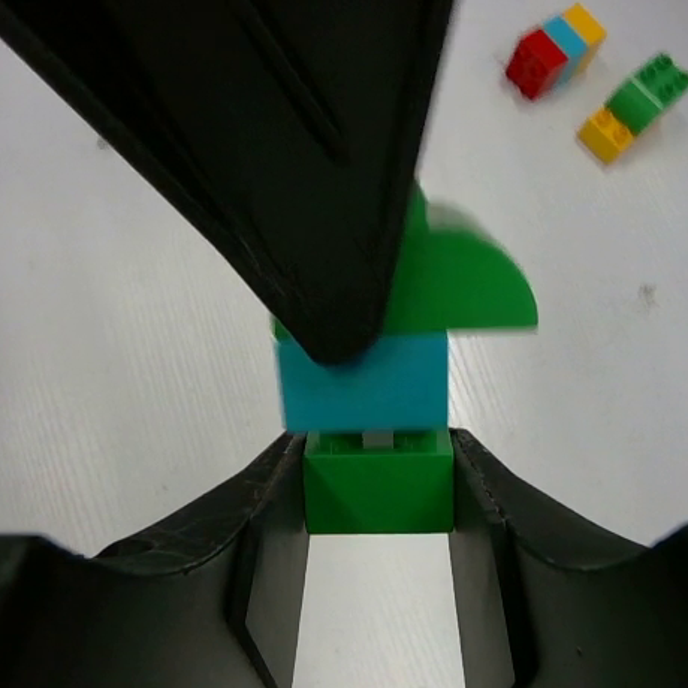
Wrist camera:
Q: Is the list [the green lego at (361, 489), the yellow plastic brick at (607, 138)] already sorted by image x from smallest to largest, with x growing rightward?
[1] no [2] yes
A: 2
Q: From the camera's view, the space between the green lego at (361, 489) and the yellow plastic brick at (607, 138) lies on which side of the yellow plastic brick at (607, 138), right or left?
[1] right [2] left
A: 2
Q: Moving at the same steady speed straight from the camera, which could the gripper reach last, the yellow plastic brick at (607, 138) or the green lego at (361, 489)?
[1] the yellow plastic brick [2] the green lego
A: 1
